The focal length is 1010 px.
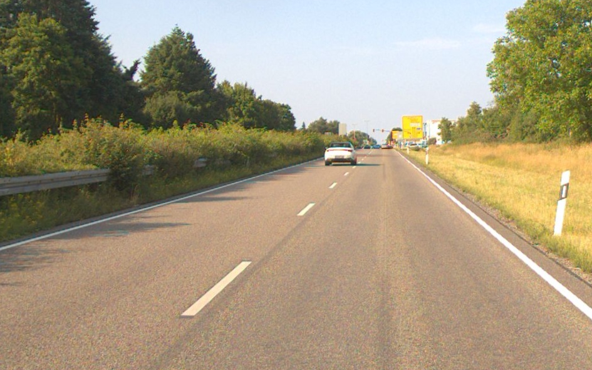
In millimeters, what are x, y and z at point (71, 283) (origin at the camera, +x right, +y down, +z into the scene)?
(-2354, 984, 11110)

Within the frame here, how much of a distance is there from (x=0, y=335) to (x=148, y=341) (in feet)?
4.08

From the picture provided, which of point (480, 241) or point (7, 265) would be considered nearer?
point (7, 265)

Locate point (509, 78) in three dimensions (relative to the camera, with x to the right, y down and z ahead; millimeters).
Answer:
(13637, -6490, 63521)

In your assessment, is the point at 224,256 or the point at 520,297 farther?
the point at 224,256

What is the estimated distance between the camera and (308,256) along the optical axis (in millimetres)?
13527

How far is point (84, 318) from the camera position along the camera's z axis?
885 centimetres

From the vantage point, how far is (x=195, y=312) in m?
9.20

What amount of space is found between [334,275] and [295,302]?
215cm

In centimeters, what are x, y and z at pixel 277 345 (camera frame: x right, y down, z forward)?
(-13, 114, 767)

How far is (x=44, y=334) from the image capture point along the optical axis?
8305 mm

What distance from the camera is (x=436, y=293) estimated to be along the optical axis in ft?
33.5

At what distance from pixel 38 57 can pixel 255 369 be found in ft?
241

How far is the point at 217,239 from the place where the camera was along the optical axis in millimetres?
15853

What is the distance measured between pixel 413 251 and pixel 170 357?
715 cm

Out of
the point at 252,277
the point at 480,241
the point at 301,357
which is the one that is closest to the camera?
the point at 301,357

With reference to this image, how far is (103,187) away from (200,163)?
13.5 m

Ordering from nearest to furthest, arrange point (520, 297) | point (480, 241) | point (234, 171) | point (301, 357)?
point (301, 357)
point (520, 297)
point (480, 241)
point (234, 171)

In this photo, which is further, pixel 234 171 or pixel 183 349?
pixel 234 171

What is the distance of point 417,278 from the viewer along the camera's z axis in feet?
37.4

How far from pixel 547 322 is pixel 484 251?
18.2ft

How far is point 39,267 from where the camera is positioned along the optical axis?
12.5 meters

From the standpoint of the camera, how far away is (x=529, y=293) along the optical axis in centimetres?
1010
